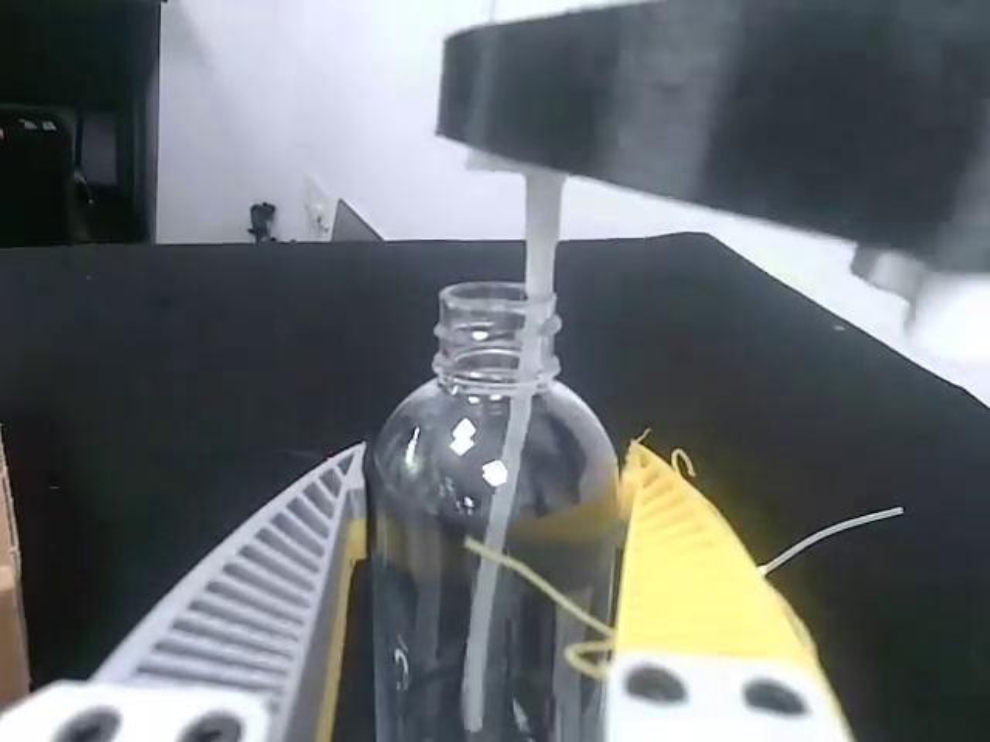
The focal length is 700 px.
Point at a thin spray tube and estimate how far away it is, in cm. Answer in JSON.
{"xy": [483, 602], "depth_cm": 11.7}
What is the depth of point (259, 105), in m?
1.393
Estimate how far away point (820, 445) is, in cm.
50.4
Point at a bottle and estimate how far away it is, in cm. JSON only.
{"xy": [435, 470], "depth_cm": 11.7}
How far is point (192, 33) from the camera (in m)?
1.400
